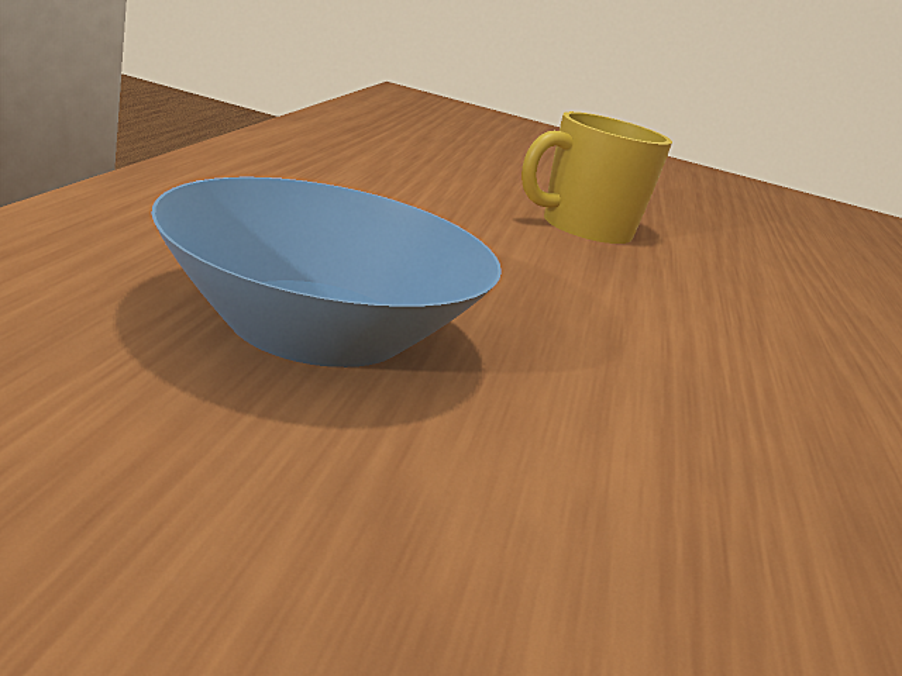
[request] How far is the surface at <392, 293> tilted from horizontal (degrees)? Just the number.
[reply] 48
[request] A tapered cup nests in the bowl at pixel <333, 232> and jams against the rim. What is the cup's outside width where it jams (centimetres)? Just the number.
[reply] 14.1
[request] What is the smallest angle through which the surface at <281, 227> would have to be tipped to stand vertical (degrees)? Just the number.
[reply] 39
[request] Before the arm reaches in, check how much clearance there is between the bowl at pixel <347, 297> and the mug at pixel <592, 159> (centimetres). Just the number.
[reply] 17.5
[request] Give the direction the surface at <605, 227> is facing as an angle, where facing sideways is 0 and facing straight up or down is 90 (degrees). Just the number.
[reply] 6
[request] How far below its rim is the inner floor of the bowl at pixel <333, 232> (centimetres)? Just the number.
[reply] 3.9
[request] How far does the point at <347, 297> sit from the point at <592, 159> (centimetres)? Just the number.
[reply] 24.4
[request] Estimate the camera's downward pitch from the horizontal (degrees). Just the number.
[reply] 23
